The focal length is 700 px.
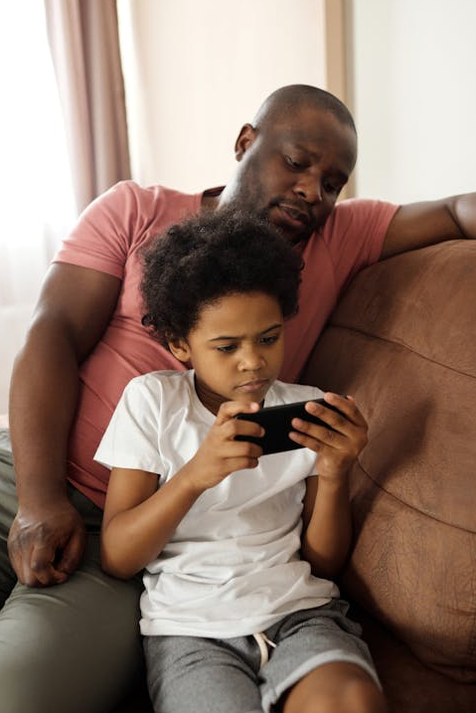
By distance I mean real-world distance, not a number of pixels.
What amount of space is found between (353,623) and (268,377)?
410mm

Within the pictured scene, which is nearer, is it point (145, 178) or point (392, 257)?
point (392, 257)

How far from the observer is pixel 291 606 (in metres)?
1.08

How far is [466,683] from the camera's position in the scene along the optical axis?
105cm

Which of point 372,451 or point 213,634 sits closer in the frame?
point 213,634

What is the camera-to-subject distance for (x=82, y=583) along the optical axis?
45.4 inches

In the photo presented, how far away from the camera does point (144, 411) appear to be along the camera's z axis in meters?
1.18

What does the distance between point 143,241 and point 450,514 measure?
0.86m

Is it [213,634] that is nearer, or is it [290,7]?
[213,634]

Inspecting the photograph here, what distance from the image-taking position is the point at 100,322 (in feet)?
5.02

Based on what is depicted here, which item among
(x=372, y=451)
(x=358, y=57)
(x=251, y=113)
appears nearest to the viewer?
(x=372, y=451)

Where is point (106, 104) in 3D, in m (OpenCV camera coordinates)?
(-0.61, -1.17, 3.25)

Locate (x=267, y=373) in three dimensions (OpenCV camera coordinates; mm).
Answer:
(47, 27, 1107)

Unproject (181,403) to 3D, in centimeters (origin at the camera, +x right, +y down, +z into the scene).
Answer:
(-10, 8, 120)

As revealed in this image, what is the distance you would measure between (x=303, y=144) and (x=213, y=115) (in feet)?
4.84

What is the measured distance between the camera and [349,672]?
93cm

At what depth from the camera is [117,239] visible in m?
1.54

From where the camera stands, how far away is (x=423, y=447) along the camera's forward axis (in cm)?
114

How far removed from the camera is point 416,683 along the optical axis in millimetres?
1048

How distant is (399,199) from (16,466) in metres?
1.33

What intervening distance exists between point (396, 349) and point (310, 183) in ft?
1.31

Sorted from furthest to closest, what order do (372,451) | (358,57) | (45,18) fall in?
1. (45,18)
2. (358,57)
3. (372,451)

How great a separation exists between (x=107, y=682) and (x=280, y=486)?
0.40 meters
